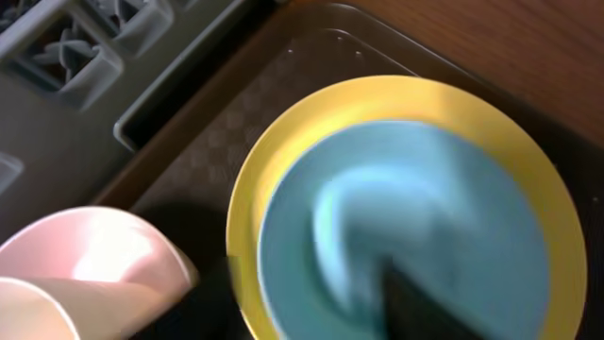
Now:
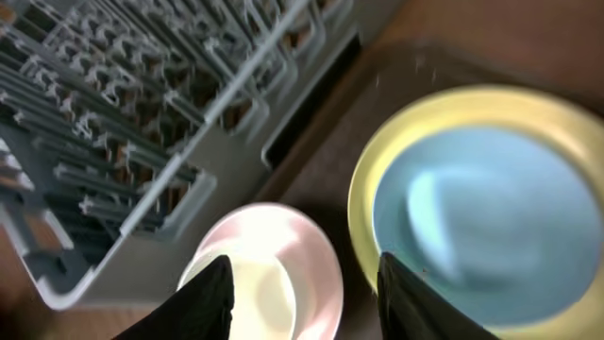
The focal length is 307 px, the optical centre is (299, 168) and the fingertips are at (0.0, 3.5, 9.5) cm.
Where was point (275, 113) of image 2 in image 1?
[136, 70]
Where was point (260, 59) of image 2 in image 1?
out of view
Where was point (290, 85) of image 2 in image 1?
[161, 31]
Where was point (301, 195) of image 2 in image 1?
[174, 191]
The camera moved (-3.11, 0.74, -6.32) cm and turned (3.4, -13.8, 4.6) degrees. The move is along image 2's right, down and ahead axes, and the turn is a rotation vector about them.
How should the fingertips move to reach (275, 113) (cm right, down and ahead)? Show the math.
In image 1: (136, 70)
Lens distortion: small
Without the rotation = (136, 70) rotated by (-3.4, 13.8, -4.6) degrees = (217, 107)
Shift in x = 217 - 275 = -58 px
Pixels from centre = 217 - 299 = -82 px
Depth = (focal length × move right - pixels from centre × move ahead) / shift = (307 × (-3.11) - (-82) × (-6.32)) / (-58) = (-954.77 - 518.24) / (-58) = -1473.01 / (-58) = 25.4 cm
Right of the camera = (x - centre x) × depth / focal length = (275 - 299) × 25.4 / 307 = -2.0 cm
Down from the camera = (y - centre y) × depth / focal length = (113 - 168) × 25.4 / 307 = -4.6 cm
Offset = (right, down, depth) - fingertips = (-2.0, -4.6, 25.4) - (0.0, 3.5, 9.5) = (-2.0, -8.1, 15.9) cm
Between the fingers? no
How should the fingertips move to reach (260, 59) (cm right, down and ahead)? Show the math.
In image 1: out of view, so can't triangulate
Estimated depth ≈ 21.4 cm
Right of the camera = (x - centre x) × depth / focal length = (260 - 299) × 21.4 / 307 = -2.7 cm
Down from the camera = (y - centre y) × depth / focal length = (59 - 168) × 21.4 / 307 = -7.6 cm
Offset = (right, down, depth) - fingertips = (-2.7, -7.6, 21.4) - (0.0, 3.5, 9.5) = (-2.7, -11.1, 11.9) cm
Between the fingers? no
